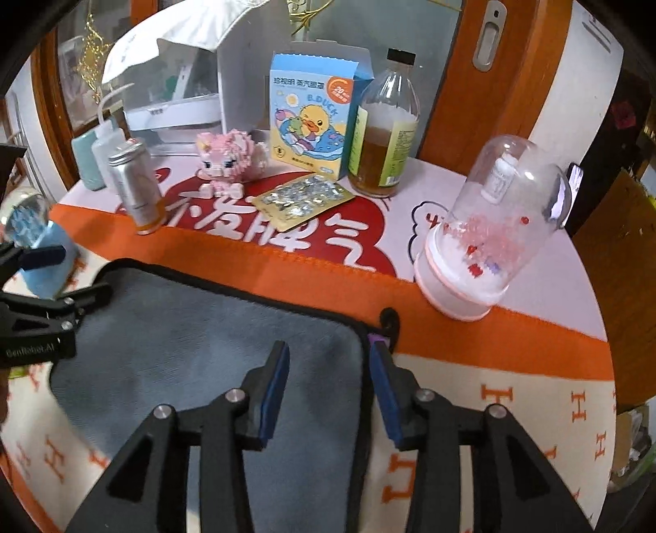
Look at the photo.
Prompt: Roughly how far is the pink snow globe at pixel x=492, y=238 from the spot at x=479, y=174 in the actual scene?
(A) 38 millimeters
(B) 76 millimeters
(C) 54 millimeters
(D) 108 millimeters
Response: (C) 54 millimeters

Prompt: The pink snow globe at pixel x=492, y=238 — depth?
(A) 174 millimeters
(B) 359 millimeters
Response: (A) 174 millimeters

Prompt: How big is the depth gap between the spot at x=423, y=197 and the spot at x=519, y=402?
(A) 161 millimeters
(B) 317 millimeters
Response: (A) 161 millimeters

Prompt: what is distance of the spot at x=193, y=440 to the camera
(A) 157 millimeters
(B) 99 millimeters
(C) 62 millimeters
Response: (C) 62 millimeters

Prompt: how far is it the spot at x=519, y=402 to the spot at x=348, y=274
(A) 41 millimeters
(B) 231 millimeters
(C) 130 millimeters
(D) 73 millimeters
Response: (B) 231 millimeters

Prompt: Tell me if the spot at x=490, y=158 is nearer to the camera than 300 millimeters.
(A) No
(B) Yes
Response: (B) Yes

